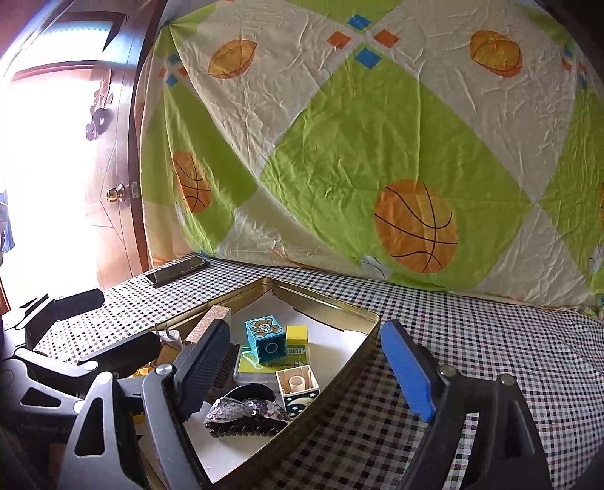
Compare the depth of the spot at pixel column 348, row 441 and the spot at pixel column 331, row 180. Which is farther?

It would be the spot at pixel column 331, row 180.

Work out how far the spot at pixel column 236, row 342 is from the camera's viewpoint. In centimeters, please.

The spot at pixel column 236, row 342 sits about 27.5 cm away.

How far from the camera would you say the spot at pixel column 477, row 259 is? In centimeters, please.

Approximately 32.7 cm.

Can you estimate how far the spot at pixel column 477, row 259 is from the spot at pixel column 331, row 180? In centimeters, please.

The distance is about 29.8 cm.

